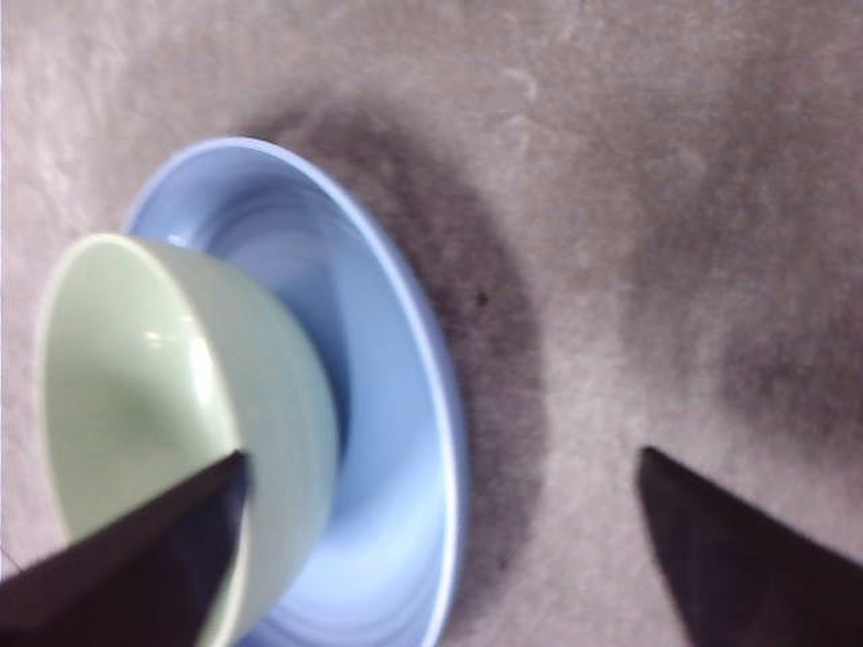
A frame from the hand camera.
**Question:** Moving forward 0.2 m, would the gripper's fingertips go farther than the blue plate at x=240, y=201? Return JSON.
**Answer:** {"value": true}

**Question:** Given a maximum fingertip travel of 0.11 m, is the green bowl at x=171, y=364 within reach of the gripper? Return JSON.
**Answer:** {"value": false}

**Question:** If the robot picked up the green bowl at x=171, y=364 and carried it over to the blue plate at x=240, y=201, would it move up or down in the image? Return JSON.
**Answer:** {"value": "up"}

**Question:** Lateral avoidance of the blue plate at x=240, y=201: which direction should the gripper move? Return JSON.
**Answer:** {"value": "right"}

